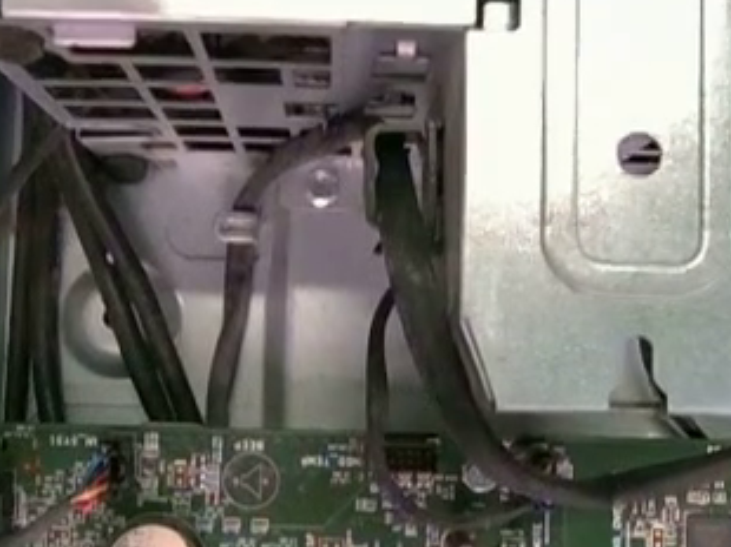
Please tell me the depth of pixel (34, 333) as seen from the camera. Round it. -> Approximately 22 cm.
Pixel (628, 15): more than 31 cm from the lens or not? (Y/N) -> N.
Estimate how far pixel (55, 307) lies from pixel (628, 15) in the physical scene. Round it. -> Approximately 15 cm.
